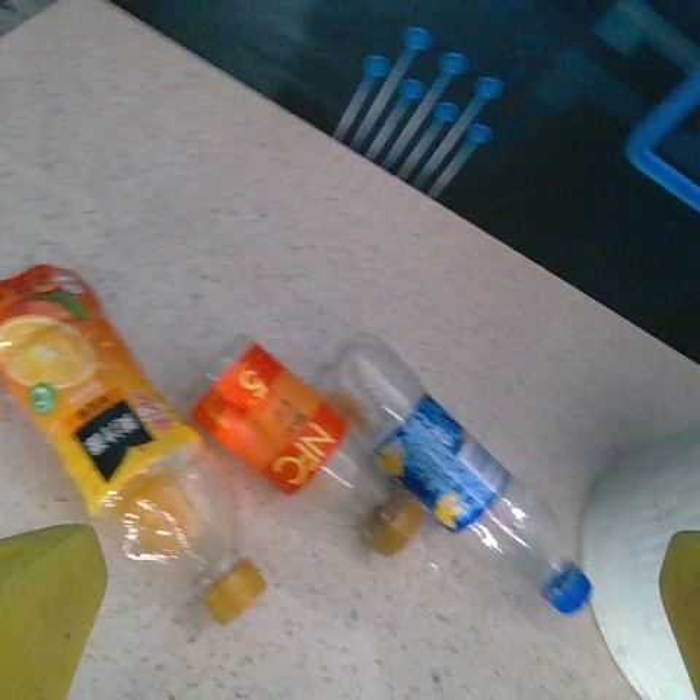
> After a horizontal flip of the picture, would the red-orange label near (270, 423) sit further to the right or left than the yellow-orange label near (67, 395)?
left
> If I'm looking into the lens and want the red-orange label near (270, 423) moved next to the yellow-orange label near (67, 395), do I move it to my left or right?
right
